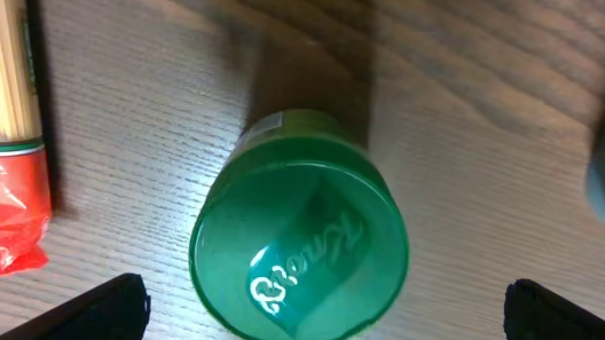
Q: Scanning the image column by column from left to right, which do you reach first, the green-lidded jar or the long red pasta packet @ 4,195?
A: The long red pasta packet.
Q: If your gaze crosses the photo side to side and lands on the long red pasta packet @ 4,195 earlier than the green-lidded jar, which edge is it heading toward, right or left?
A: Right.
